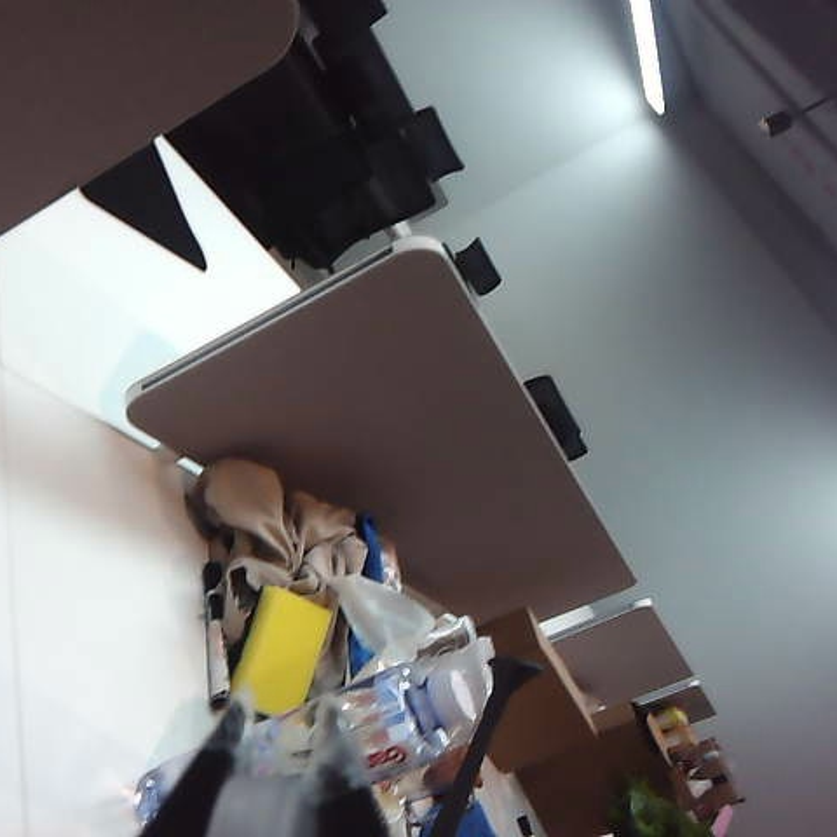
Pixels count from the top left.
**How long is the yellow sponge physically? Answer in a sentence.**
I'd put the yellow sponge at 9.9 centimetres.

